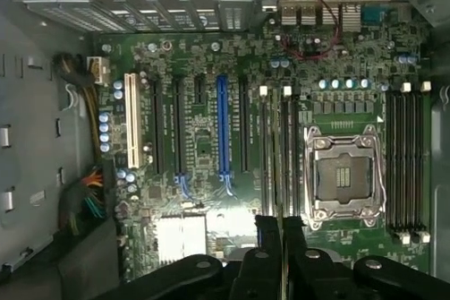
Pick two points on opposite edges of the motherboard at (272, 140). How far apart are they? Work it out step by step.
Actual span ≈ 31.7 cm
Endpoints: (101, 146), (429, 136)
Span in pixels = √((429 - 101)² + (146 - 136)²) = 328 px
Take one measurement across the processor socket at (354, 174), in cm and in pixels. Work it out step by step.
Actual span ≈ 7.9 cm
Endpoints: (304, 179), (382, 172)
Span in pixels = √((382 - 304)² + (179 - 172)²) = 78 px
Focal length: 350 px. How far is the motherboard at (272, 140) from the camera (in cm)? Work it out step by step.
Distance = focal length · actual span / span in pixels = 350 · 31.7 / 328 = 33.8 cm
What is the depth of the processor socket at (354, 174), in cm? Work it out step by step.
Distance = focal length · actual span / span in pixels = 350 · 7.9 / 78 = 35.4 cm
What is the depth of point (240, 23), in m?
0.301
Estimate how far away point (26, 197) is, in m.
0.228
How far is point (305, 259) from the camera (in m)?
0.103
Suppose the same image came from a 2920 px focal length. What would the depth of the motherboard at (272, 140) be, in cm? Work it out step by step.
Distance = focal length · actual span / span in pixels = 2920 · 31.7 / 328 = 282.2 cm
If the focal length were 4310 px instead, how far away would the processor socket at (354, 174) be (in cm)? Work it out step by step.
Distance = focal length · actual span / span in pixels = 4310 · 7.9 / 78 = 436.5 cm
